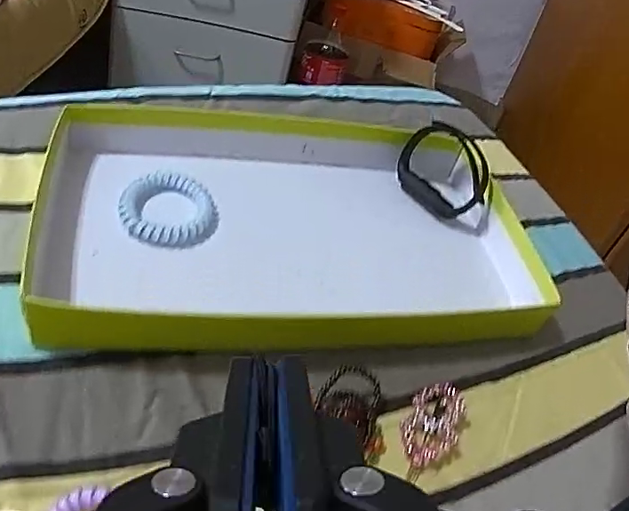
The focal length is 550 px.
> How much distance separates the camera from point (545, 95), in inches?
Roughly 48.1 in
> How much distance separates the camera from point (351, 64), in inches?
Roughly 48.3 in
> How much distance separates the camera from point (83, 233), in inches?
Roughly 10.7 in
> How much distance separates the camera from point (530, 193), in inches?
Roughly 16.6 in
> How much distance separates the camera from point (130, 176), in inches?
Roughly 12.3 in
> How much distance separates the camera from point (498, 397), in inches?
Roughly 10.8 in
